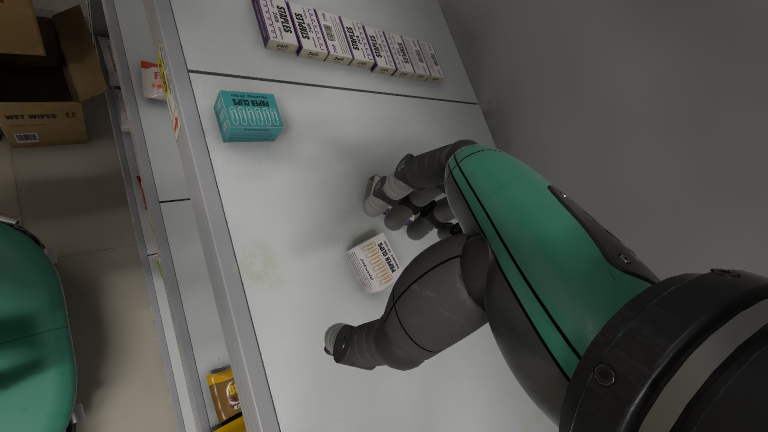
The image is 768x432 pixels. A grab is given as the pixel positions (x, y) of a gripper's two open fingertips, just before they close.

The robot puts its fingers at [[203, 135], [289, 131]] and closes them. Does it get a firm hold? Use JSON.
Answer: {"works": true}

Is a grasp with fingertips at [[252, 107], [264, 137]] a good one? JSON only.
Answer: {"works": false, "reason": "too_narrow"}

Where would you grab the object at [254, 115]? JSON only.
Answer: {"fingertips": [[204, 95], [285, 139]]}

